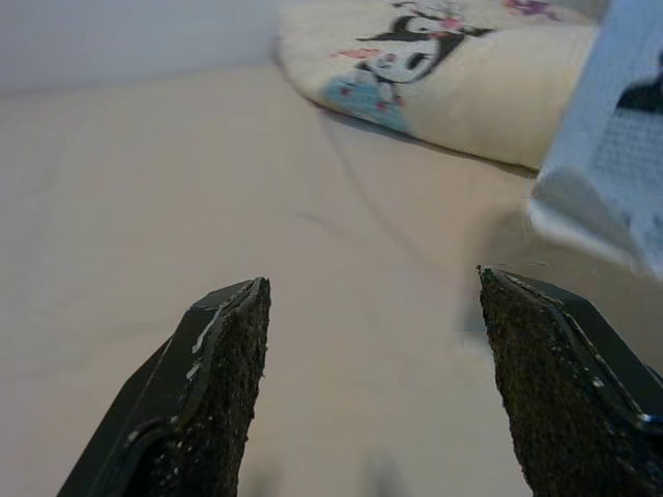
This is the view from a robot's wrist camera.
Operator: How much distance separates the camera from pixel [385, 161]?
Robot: 0.489 m.
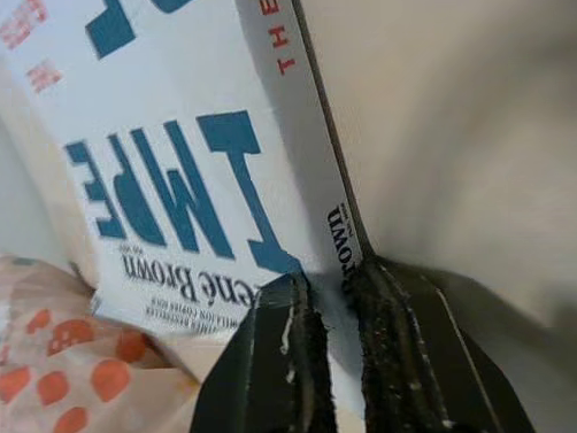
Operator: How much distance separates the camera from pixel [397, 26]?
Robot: 0.075 m.
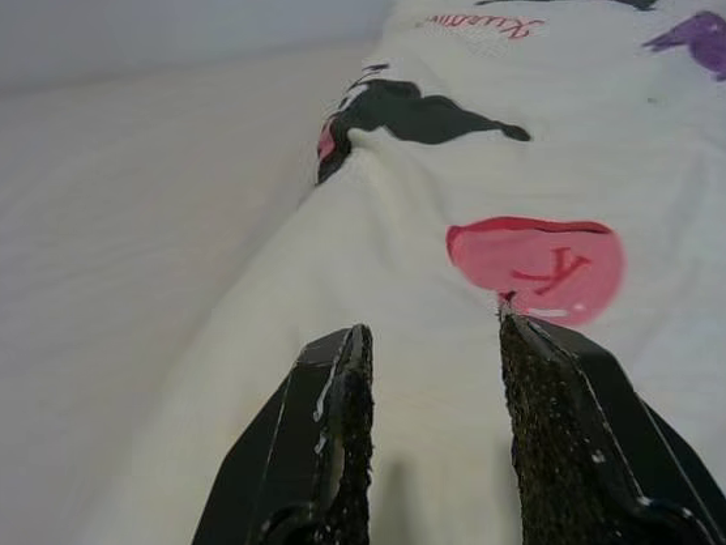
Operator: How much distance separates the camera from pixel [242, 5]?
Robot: 0.864 m.
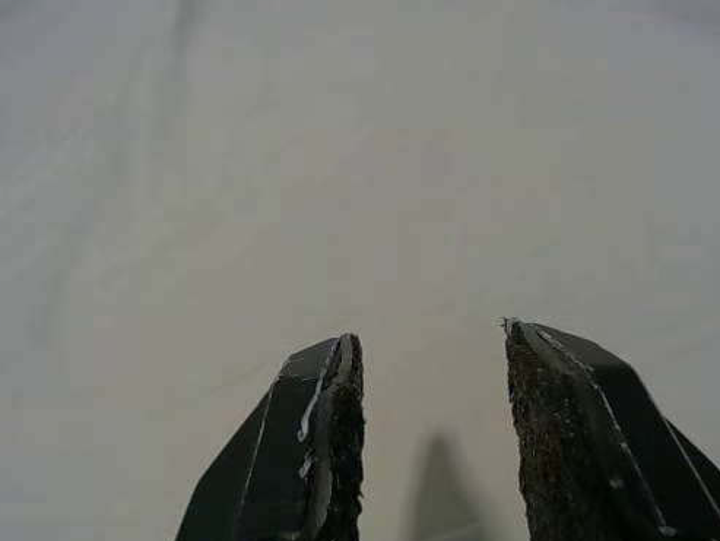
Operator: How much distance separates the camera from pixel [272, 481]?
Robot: 0.066 m.
